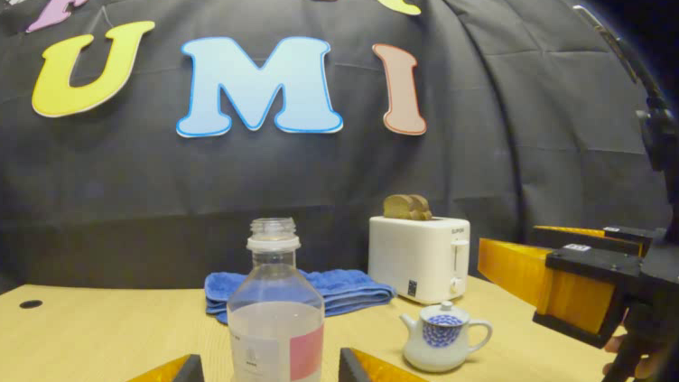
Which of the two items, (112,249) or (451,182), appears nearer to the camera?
(112,249)

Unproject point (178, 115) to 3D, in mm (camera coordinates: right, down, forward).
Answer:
(-353, -214, 571)

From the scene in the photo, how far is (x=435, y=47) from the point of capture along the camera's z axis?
828 millimetres

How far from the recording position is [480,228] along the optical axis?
0.79m

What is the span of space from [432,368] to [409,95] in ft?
2.38

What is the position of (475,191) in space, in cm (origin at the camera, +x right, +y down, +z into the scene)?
(40.7, -1.2, 79.4)

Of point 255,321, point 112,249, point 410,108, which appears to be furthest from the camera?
point 410,108

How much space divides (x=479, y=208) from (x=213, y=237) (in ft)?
2.39

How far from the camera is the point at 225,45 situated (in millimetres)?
622

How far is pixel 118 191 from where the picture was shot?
511mm

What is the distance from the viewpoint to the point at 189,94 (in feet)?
1.92

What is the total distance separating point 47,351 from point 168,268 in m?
0.36

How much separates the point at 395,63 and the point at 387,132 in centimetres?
26.2

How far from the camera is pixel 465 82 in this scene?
838 mm

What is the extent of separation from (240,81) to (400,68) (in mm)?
448

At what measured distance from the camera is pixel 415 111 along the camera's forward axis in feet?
2.49

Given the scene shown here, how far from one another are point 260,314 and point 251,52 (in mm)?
714

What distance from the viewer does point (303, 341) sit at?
149 millimetres

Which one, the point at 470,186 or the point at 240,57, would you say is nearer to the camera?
the point at 240,57

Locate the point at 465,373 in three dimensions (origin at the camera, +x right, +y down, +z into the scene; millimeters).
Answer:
(179, 238, 270)

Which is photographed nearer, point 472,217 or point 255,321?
point 255,321

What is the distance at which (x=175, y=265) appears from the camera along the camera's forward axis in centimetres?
53.7

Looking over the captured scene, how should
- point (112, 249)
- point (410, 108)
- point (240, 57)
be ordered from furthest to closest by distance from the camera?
point (410, 108) > point (240, 57) > point (112, 249)
